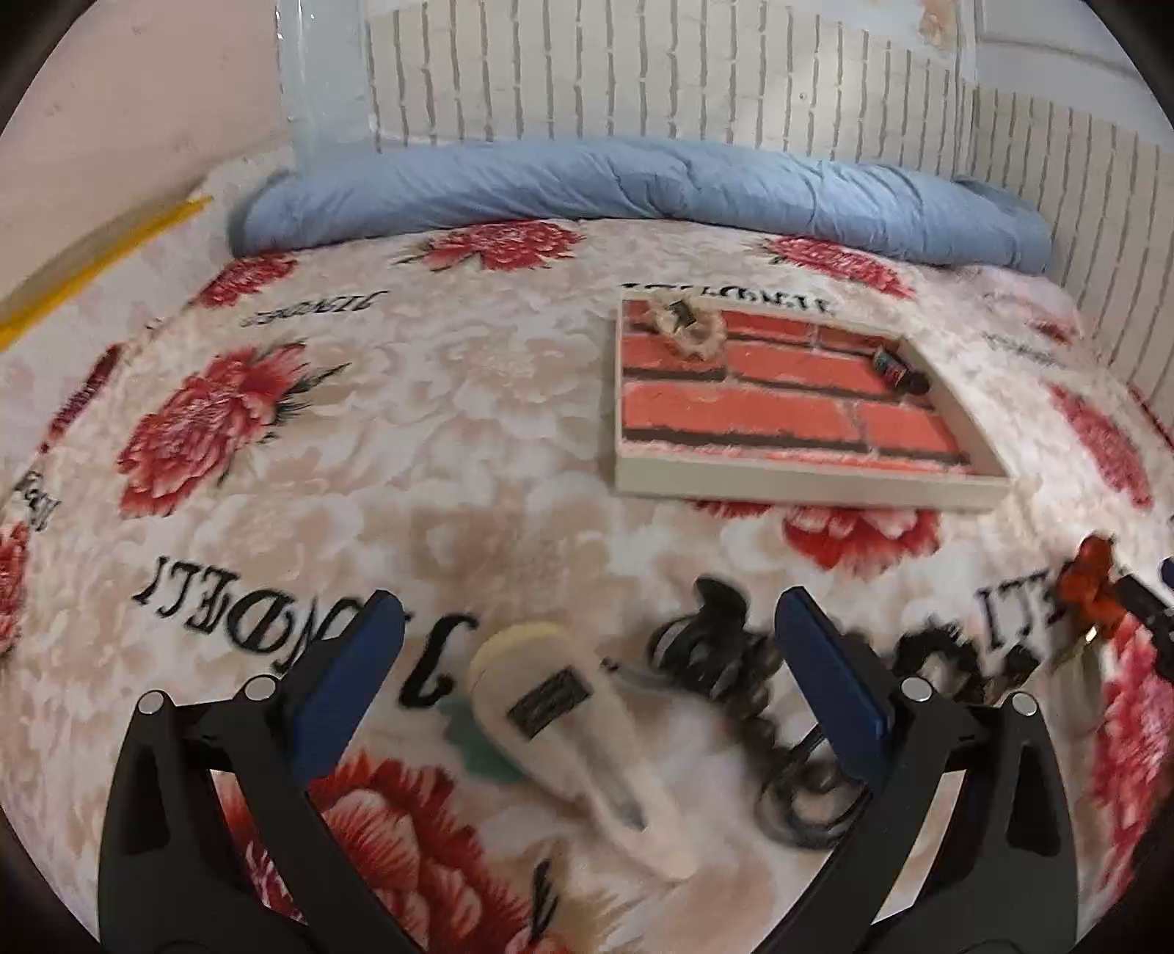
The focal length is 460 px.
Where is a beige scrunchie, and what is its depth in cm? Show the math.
Pixel: (703, 336)
Endpoints: (652, 317), (726, 331)
Size in the image = sqrt((726 - 652)**2 + (331 - 317)**2) = 75 px
Physical size ~ 6.8 cm
Distance = focal length * physical size / size in the image = 460 * 6.8 / 75 = 41.7 cm
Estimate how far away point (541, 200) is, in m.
0.721
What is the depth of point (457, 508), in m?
0.268
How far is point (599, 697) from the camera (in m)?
0.163
